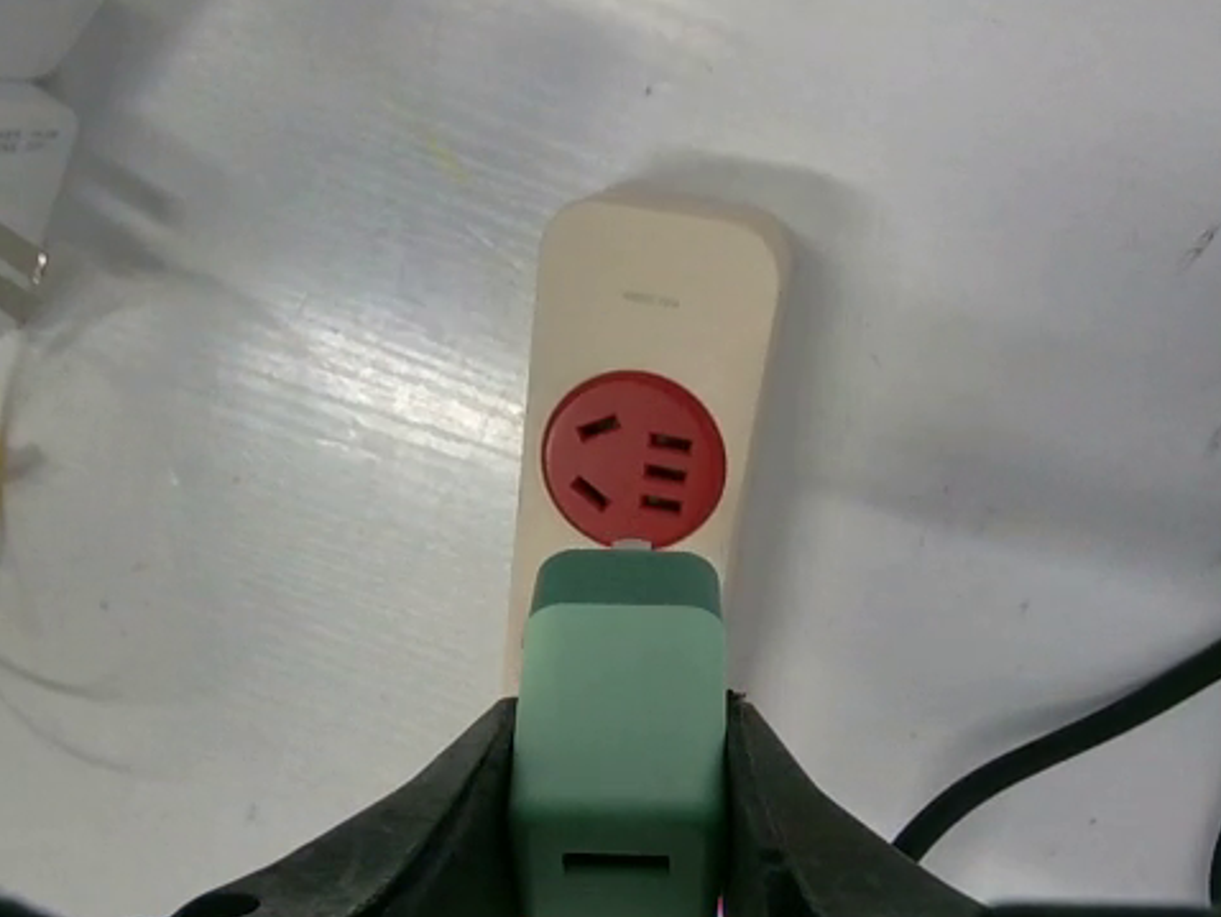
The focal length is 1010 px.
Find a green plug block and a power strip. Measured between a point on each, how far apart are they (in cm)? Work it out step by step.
Green plug block: pixel (621, 711), depth ~ 12.3 cm
Power strip: pixel (660, 289), depth ~ 18.6 cm
Offset across the image ~ 7.0 cm
Depth offset = 18.6 - 12.3 = 6.3 cm
Straight-line distance = sqrt(offset across the image**2 + depth offset**2) = sqrt(7.0**2 + 6.3**2) = 9.4 cm
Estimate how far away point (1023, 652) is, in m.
0.23
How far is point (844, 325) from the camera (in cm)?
21.0
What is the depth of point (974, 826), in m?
0.26
